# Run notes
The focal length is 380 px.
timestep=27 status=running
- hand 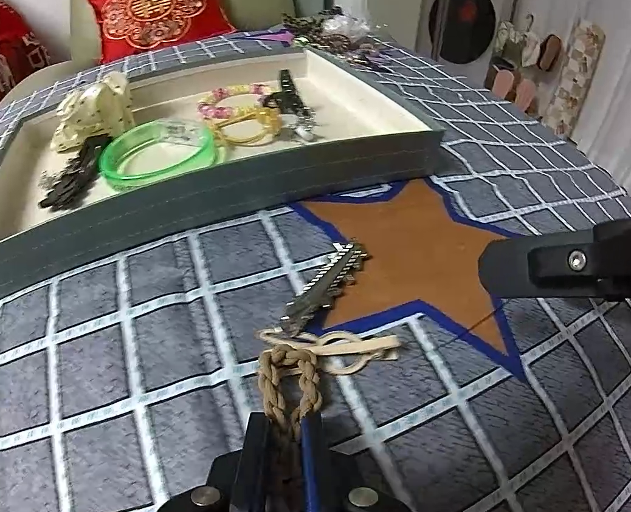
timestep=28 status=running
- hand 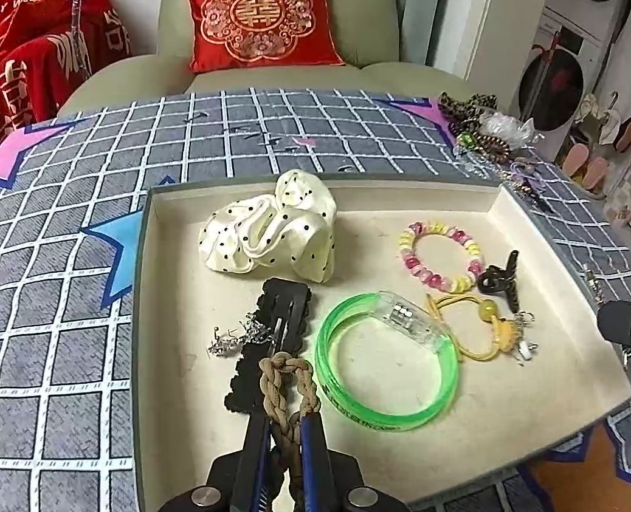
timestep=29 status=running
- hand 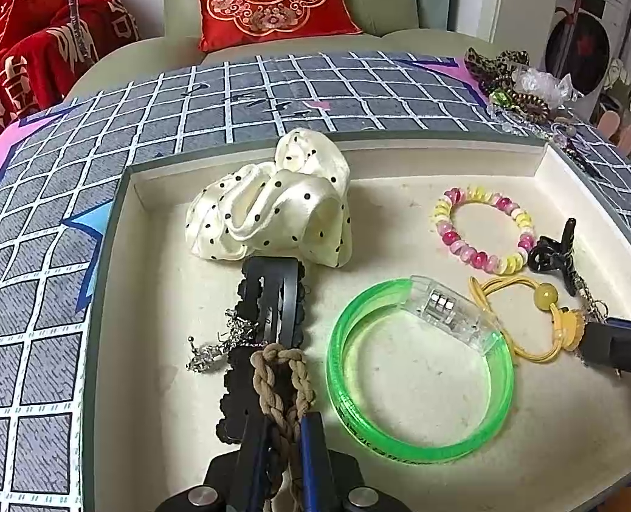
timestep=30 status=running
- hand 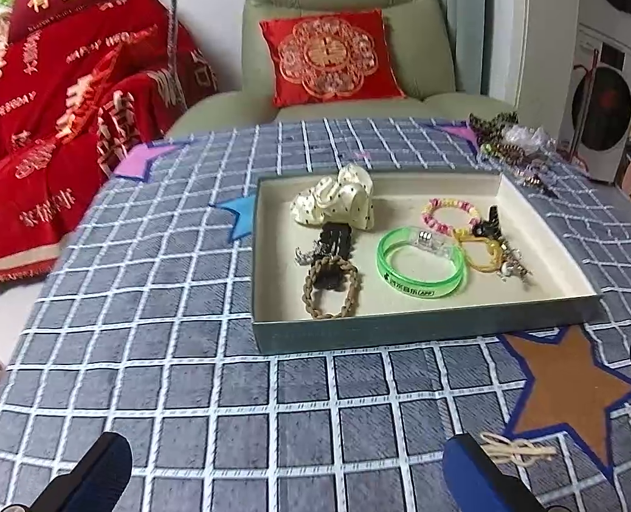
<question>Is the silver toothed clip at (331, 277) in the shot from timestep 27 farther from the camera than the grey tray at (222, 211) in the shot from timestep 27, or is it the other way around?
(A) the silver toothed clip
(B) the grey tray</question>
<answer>(B) the grey tray</answer>
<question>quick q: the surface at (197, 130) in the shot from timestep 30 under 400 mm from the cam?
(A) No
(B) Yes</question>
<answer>(A) No</answer>
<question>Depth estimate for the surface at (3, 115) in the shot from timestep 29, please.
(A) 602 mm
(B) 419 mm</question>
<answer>(A) 602 mm</answer>
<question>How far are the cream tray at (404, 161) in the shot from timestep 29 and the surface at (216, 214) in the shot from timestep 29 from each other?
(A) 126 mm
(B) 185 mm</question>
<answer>(A) 126 mm</answer>
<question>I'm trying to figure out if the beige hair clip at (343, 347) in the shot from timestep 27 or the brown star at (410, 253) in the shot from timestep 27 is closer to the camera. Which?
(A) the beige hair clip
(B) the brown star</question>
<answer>(A) the beige hair clip</answer>
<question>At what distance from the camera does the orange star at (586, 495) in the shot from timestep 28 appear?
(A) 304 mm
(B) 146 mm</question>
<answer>(B) 146 mm</answer>
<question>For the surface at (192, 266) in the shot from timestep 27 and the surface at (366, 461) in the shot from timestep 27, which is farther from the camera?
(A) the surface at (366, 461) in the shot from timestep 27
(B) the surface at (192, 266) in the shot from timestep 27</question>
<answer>(B) the surface at (192, 266) in the shot from timestep 27</answer>
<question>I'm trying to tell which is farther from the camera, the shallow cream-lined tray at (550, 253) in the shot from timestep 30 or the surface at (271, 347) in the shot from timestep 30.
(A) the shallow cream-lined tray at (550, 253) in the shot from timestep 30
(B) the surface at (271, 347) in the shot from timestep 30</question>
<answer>(A) the shallow cream-lined tray at (550, 253) in the shot from timestep 30</answer>
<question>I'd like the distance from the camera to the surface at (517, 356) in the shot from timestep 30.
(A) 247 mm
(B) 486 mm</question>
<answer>(A) 247 mm</answer>
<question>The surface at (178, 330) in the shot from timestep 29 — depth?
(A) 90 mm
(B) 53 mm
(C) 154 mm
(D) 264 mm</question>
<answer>(C) 154 mm</answer>
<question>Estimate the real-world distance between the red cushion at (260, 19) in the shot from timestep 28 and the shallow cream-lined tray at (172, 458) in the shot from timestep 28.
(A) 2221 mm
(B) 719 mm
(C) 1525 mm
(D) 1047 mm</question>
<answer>(D) 1047 mm</answer>
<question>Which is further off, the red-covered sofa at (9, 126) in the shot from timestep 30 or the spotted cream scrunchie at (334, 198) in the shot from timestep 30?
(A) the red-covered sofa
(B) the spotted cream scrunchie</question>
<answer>(A) the red-covered sofa</answer>
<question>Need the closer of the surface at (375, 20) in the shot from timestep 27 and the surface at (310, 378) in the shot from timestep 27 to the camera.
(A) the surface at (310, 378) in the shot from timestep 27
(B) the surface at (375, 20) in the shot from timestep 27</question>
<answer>(A) the surface at (310, 378) in the shot from timestep 27</answer>
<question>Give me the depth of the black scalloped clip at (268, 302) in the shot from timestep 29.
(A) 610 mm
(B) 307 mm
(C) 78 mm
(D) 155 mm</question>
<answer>(D) 155 mm</answer>
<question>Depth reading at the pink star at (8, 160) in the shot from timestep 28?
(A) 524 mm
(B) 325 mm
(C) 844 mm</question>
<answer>(B) 325 mm</answer>
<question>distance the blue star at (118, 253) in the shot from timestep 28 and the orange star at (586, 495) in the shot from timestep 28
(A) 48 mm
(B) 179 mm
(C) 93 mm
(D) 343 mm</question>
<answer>(D) 343 mm</answer>
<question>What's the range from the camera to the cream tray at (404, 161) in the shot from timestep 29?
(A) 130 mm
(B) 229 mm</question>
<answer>(B) 229 mm</answer>
